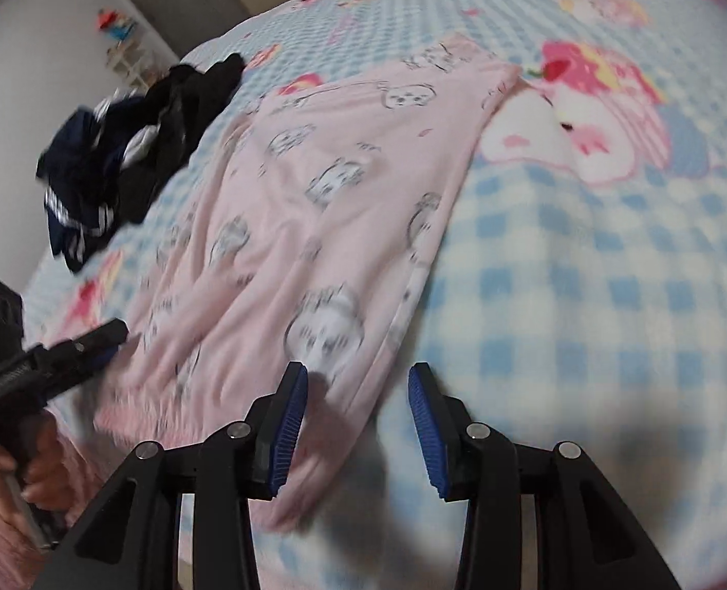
Checking: how far is the blue-checked blanket at pixel column 587, row 243 from my camera right now? In cm, please. No need to be exact. Just the number.
11

Checking: how far is the spot at column 287, row 286 from my camera right now? In cm, please. No need to be exact. Just the number.
15

Checking: how far is the checkered blanket at pixel column 587, row 274 from my camera right now? In cm, please. No need to be exact. Just the number.
10

Checking: how far is the spot at column 476, row 47 from my camera right now? In cm, please. No need to be exact. Just the number.
21

Checking: how far is the spot at column 578, row 451 from my camera right now? In cm, please. No need to be exact. Just the number.
6

